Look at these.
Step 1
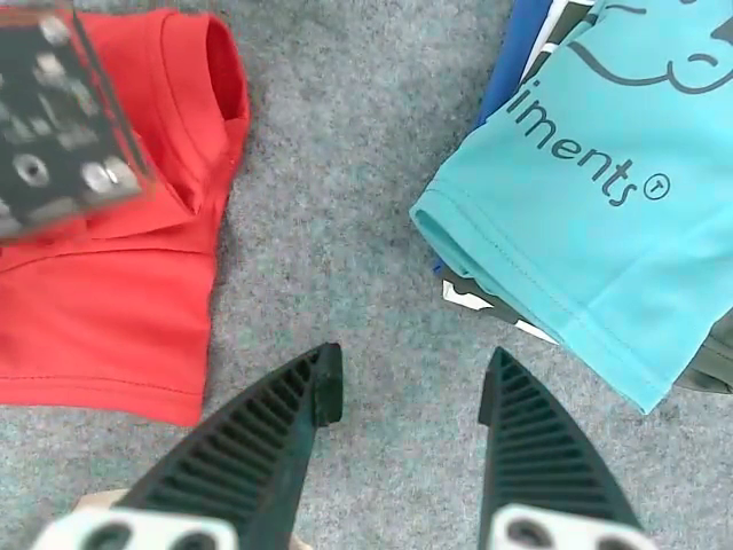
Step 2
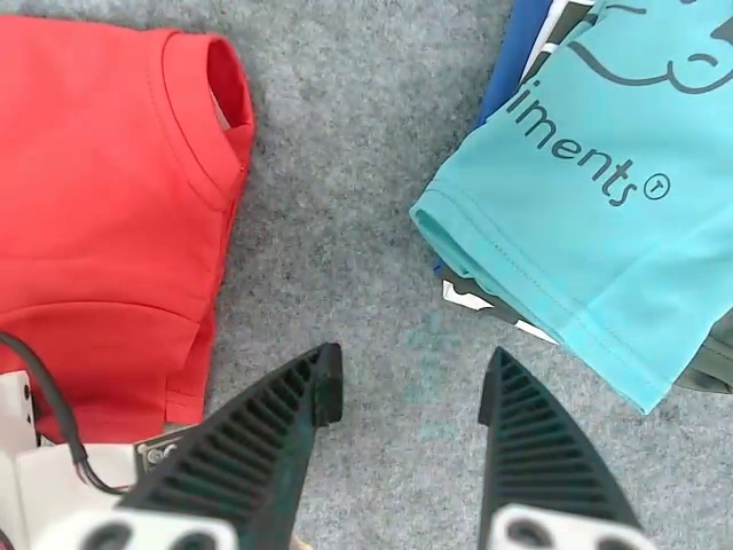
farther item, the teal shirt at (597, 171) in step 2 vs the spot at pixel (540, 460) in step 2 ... the teal shirt at (597, 171) in step 2
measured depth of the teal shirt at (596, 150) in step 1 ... 223 millimetres
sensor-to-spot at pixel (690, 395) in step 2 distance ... 311 millimetres
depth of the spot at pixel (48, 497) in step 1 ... 260 millimetres
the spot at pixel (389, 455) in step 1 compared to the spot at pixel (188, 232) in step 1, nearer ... the spot at pixel (188, 232) in step 1
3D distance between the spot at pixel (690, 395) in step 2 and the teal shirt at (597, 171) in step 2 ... 173 millimetres
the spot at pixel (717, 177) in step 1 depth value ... 227 millimetres
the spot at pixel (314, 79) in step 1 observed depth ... 254 millimetres
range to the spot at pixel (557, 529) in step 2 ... 75 millimetres
